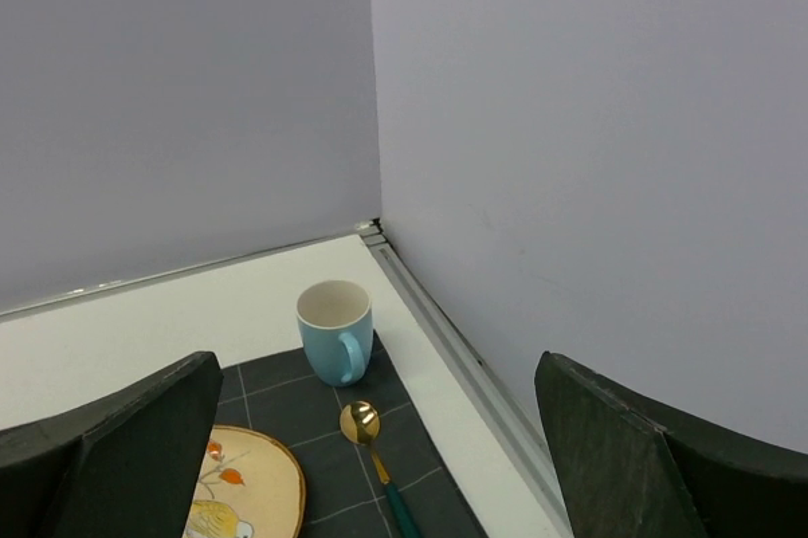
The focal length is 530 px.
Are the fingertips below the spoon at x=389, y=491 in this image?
No.

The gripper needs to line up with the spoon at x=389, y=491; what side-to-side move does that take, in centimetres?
Approximately 1.4 centimetres to the right.

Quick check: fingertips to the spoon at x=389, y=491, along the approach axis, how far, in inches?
Still 3.8 inches.

